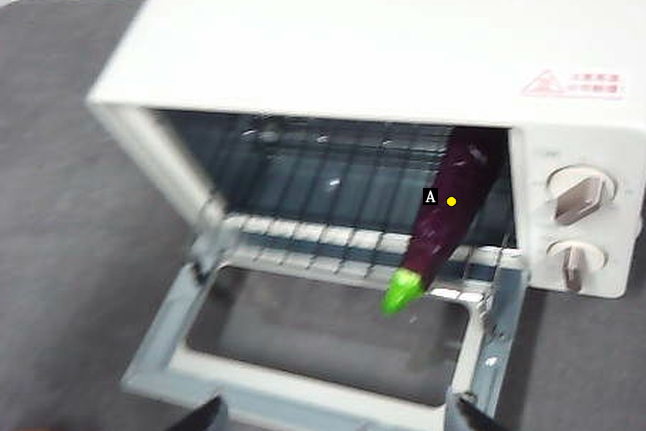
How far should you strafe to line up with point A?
Right by 7.4 centimetres.
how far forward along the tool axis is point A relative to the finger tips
30.2 centimetres.
